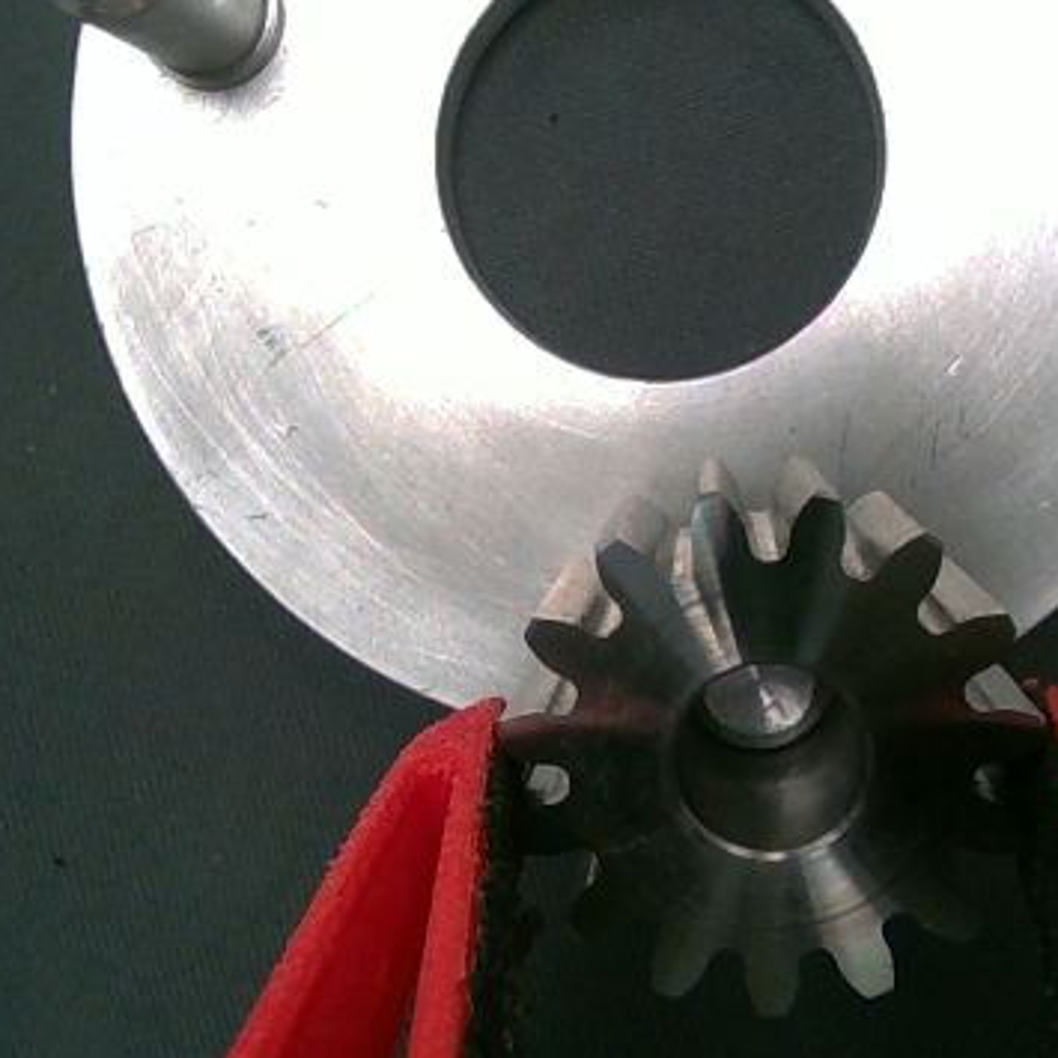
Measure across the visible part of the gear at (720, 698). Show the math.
Physical size ≈ 4.3 cm
Edge pixels: (580, 563), (968, 935)
Apparent size = √((968 - 580)² + (935 - 563)²) = 538 px
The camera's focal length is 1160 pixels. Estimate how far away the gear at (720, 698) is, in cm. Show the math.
Depth = focal length × physical size / apparent size = 1160 × 4.3 / 538 = 9.3 cm
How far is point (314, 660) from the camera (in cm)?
13.8
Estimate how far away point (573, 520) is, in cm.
13.0
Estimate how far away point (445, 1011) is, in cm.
6.4
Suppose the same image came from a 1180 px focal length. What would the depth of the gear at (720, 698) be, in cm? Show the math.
Depth = focal length × physical size / apparent size = 1180 × 4.3 / 538 = 9.4 cm
